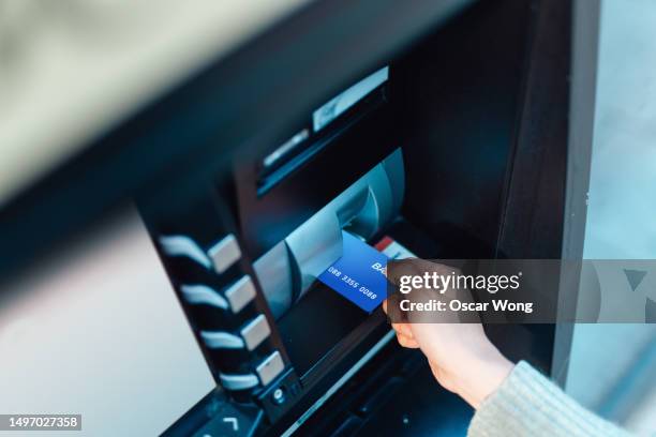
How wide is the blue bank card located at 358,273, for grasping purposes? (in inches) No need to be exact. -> The blue bank card located at 358,273 has a width of 3 inches.
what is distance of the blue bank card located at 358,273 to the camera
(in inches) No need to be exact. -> In camera coordinates, the blue bank card located at 358,273 has a depth of 38 inches.
